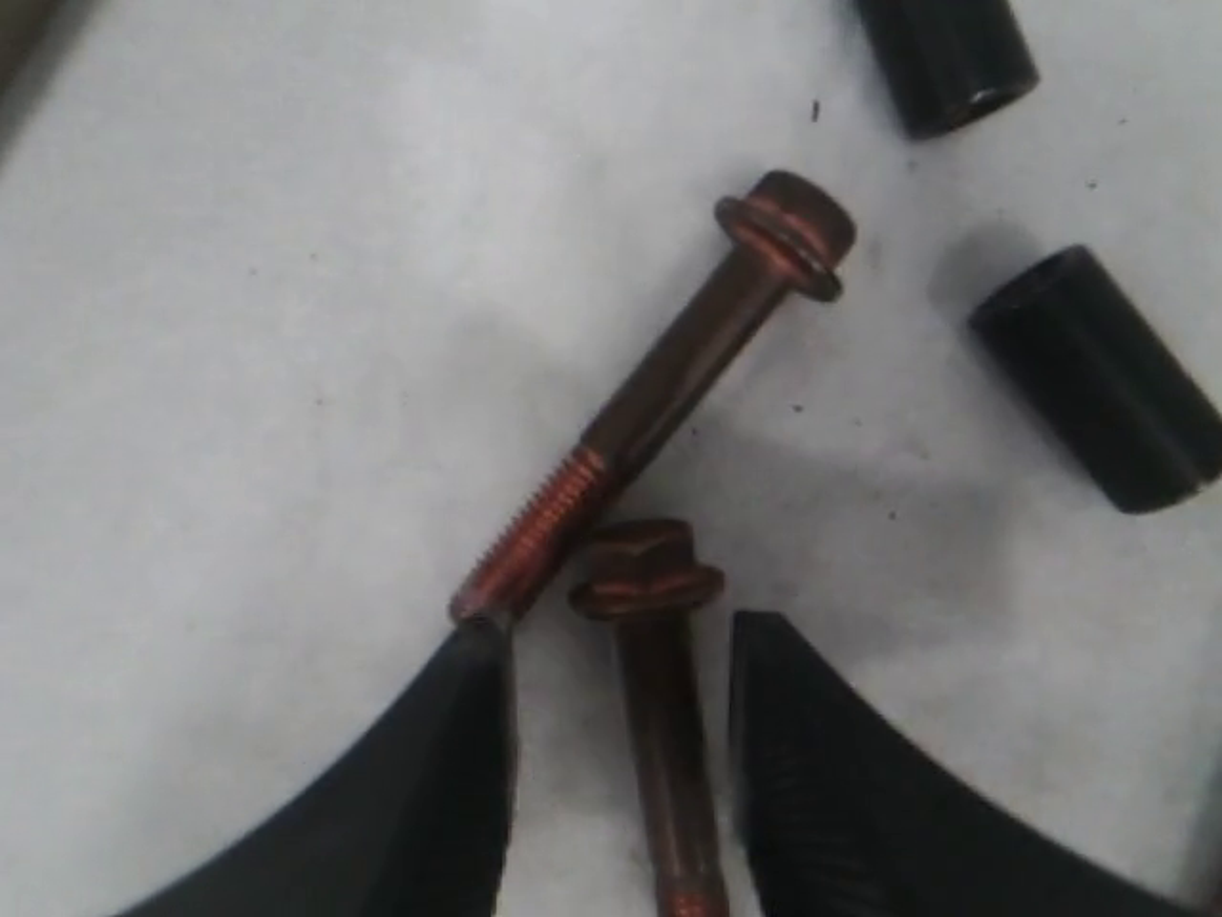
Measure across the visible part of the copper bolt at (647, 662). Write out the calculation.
Physical size ≈ 4.5 cm
Edge pixels: (646, 522), (650, 851)
Size in the image = √((650 - 646)² + (851 - 522)²) = 329 px
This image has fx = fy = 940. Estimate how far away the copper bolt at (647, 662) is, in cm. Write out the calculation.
Depth = focal length × physical size / size in the image = 940 × 4.5 / 329 = 12.9 cm
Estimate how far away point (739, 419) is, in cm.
14.1
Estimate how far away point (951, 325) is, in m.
0.145
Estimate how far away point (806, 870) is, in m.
0.082
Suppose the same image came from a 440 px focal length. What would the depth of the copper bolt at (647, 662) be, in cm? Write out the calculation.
Depth = focal length × physical size / size in the image = 440 × 4.5 / 329 = 6.0 cm
